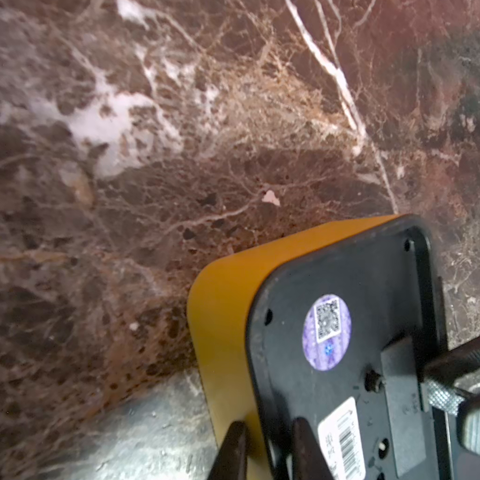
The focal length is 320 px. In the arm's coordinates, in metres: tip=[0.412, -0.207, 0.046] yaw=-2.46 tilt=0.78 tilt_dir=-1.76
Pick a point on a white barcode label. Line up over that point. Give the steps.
White barcode label: pixel (338, 428)
Where the gripper would land: (267, 435)
Error right in the image ≈ 0.027 m
Error up in the image ≈ -0.005 m, ignoring height (the point only appears above the landing spot because of the viewpoint)
Image right, in the arm's axes = (cos(yaw), sin(yaw)) = (cos(-2.46), sin(-2.46)) = (-0.777, -0.630)
Image up, in the arm's axes = (-sin(yaw), cos(yaw)) = (0.630, -0.777)
Move = error right · image right + error up · image up = 0.027 · (-0.777, -0.630) + (-0.005) · (0.630, -0.777) = (-0.024, -0.013) m
Goal = tip + move = (0.412, -0.207) + (-0.024, -0.013) = (0.388, -0.220) m
Length of the move = √((-0.024)² + (-0.013)²) = 0.027 m
Lined up to begin with (within 0.02 m)? 0.027 ≥ 0.02, so no
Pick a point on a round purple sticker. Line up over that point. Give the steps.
Round purple sticker: pixel (326, 327)
Where the gripper would land: (267, 435)
Error right in the image ≈ 0.020 m
Error up in the image ≈ 0.029 m
Image right, in the arm's axes = (cos(yaw), sin(yaw)) = (cos(-2.46), sin(-2.46)) = (-0.777, -0.630)
Image up, in the arm's axes = (-sin(yaw), cos(yaw)) = (0.630, -0.777)
Move = error right · image right + error up · image up = 0.020 · (-0.777, -0.630) + 0.029 · (0.630, -0.777) = (0.003, -0.035) m
Goal = tip + move = (0.412, -0.207) + (0.003, -0.035) = (0.415, -0.242) m
Length of the move = √(0.003² + (-0.035)²) = 0.035 m
Lined up to begin with (within 0.02 m)? 0.035 ≥ 0.02, so no
